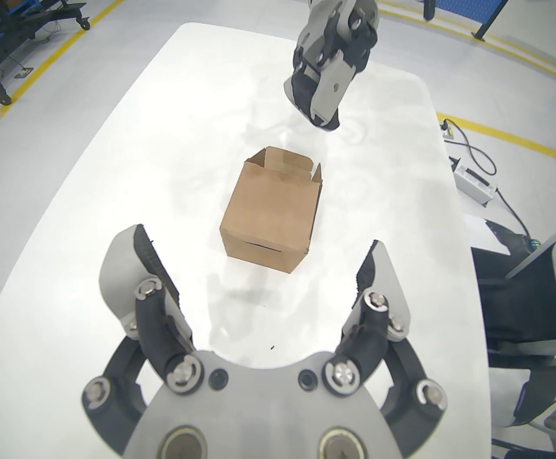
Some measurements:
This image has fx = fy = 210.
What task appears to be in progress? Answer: Closing or handling a box
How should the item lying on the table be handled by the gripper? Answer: It should be grasped gently by its opposite sides so that its thin walls are not crushed.
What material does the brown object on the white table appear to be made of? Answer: It appears to be made of cardboard.
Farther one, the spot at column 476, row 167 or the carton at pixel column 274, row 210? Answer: the spot at column 476, row 167
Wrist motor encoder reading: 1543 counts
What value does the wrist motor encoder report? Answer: The wrist motor encoder reports 1543 counts.
